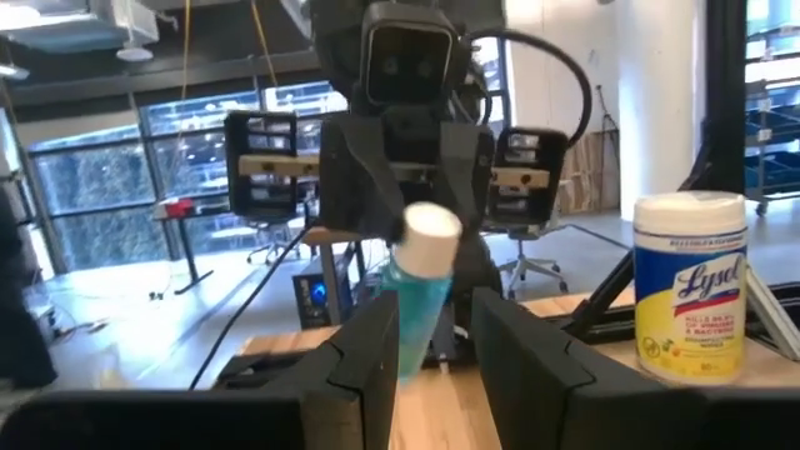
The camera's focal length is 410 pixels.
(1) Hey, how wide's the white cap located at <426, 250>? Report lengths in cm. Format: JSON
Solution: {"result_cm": 2.0}
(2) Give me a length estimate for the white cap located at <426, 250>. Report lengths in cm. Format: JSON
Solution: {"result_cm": 2.8}
